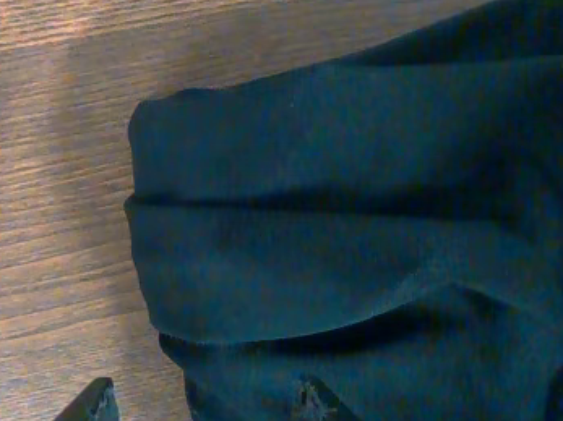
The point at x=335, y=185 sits 6.7 in from the camera.
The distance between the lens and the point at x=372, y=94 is 6.8 in.
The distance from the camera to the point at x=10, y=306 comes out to 6.8 in.
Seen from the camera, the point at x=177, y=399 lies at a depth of 7.3 in.
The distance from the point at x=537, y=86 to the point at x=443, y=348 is 3.5 in.
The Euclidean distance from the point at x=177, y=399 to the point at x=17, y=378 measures 2.2 in.
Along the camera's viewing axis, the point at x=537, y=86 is 7.1 in out.
